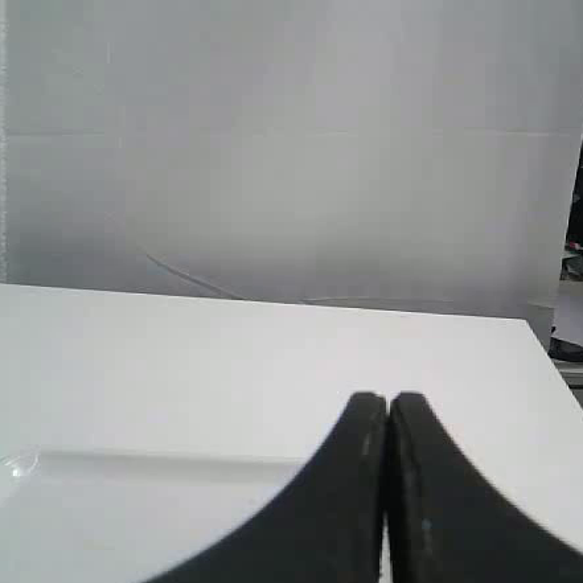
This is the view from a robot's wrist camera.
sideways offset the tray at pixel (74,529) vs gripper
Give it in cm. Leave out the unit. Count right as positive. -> -17.6
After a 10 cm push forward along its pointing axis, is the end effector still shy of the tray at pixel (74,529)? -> Yes.
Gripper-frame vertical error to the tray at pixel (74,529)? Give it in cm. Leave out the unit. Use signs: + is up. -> -19.0
